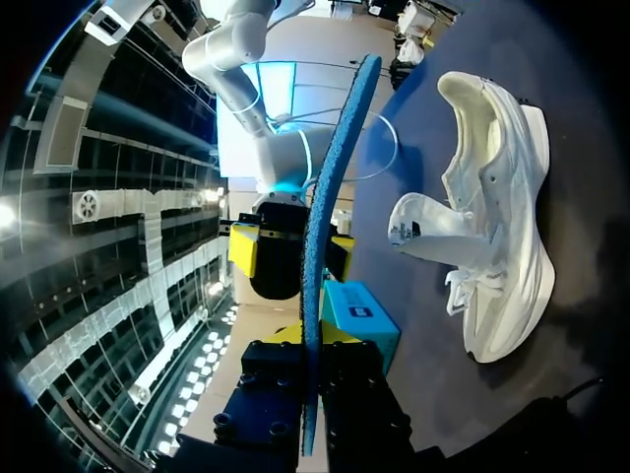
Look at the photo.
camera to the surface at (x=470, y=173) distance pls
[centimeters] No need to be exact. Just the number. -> 16
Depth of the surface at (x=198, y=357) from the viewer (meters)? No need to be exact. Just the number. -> 4.97
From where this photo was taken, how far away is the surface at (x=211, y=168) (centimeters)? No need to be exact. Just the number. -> 607
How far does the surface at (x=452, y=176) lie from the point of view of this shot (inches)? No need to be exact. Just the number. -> 6
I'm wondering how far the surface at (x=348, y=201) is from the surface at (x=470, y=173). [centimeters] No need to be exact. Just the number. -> 214
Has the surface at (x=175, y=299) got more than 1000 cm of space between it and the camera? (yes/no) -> no
